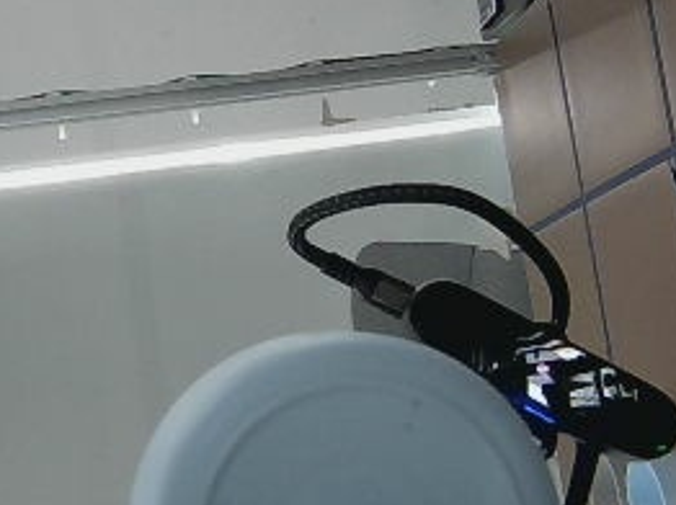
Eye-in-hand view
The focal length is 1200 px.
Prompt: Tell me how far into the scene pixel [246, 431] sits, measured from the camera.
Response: 0.217 m

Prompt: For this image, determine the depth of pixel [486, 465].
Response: 0.213 m

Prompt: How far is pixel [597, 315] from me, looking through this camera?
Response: 1.292 m

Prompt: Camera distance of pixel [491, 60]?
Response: 1.543 m

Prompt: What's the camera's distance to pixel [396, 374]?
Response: 0.222 m

